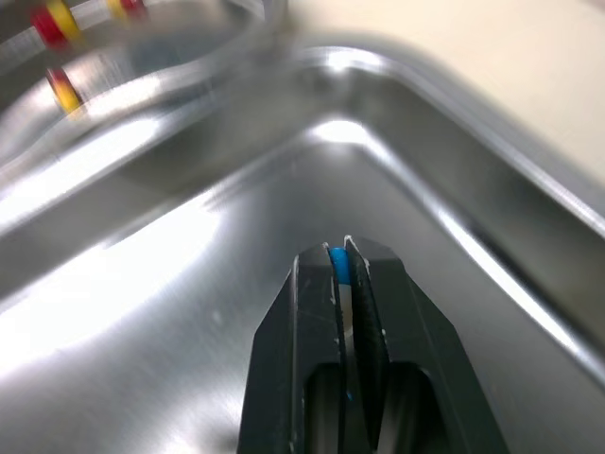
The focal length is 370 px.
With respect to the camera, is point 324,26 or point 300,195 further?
point 324,26

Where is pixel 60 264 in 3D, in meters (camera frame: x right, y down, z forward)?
(-0.081, 0.012, 0.121)

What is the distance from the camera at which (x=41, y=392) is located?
11.1 cm

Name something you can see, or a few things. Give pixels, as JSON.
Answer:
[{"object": "capsule", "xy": [339, 268]}]

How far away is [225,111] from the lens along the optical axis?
131mm

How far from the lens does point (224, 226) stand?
13.2 cm

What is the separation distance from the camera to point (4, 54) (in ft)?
0.589

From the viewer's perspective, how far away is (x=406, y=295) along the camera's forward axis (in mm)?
70

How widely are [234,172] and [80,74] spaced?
11.8cm

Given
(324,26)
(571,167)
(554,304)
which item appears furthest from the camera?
(324,26)

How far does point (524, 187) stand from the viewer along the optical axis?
0.106 m

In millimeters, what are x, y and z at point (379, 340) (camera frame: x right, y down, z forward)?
(13, 19, 63)

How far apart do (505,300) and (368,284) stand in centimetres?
6.1

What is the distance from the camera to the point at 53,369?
114 mm

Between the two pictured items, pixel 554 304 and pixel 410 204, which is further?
pixel 410 204

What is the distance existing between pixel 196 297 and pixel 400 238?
0.071 meters

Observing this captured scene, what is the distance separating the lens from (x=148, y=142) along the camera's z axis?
124 mm

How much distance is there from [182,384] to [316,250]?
0.059m
